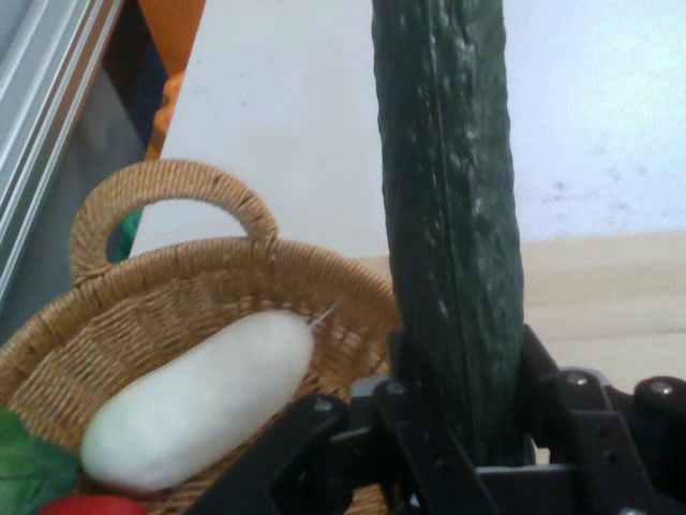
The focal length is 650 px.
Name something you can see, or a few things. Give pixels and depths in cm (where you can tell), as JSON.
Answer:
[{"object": "cucumber", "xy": [450, 247], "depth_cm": 14.7}, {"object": "basket", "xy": [160, 203]}, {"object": "white radish", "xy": [199, 403], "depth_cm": 32.5}]

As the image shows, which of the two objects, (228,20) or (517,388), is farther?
(228,20)

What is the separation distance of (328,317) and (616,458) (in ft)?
0.897

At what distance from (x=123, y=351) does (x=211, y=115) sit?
0.240 meters

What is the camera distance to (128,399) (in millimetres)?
326

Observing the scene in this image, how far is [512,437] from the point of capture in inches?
6.07

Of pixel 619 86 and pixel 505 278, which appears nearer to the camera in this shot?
pixel 505 278

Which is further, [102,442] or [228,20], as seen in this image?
[228,20]

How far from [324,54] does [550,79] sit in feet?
0.639

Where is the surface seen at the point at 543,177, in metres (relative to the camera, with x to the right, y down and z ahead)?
(0.145, -0.057, 0.472)

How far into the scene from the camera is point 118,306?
1.193ft

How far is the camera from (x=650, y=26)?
1.811 feet

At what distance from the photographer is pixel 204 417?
1.066ft

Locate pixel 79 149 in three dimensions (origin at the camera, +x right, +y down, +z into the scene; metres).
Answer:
(-0.334, -0.136, 0.827)

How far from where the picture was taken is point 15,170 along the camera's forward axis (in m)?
0.544

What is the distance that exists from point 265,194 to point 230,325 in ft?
0.529

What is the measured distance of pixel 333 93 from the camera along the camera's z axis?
550 millimetres

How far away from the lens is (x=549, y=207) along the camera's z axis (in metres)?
0.459
